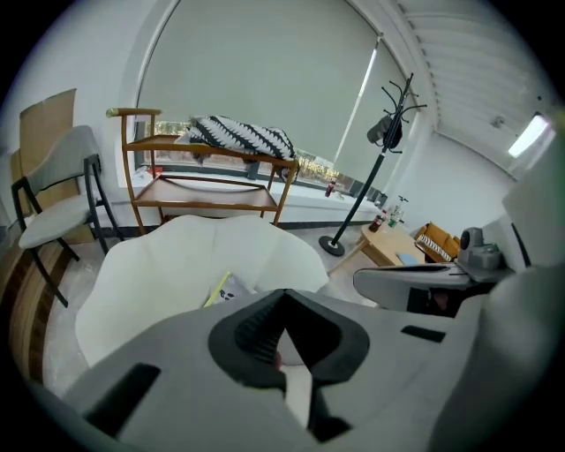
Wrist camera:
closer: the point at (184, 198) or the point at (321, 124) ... The point at (184, 198).
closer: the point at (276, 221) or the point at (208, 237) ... The point at (208, 237).
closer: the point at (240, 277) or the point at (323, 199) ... The point at (240, 277).
